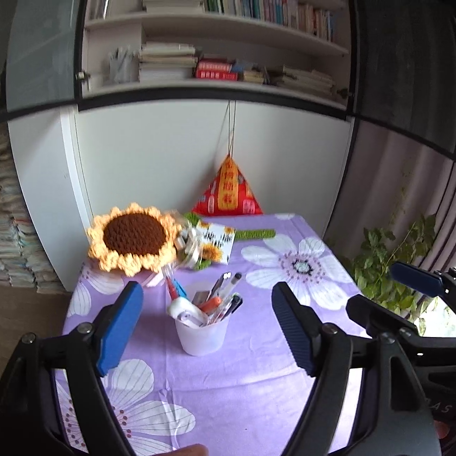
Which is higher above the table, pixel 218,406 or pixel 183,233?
pixel 183,233
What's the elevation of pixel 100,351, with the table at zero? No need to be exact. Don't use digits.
nine inches
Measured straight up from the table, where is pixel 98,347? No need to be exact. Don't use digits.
nine inches
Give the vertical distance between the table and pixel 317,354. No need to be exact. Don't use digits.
nine inches
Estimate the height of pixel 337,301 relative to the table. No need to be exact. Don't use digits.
zero inches
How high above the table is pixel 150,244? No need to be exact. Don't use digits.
two inches
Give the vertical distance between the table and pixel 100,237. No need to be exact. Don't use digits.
two inches
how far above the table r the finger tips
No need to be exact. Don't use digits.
eight inches
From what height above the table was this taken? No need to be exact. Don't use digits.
twelve inches
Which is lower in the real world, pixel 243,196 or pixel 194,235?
pixel 243,196
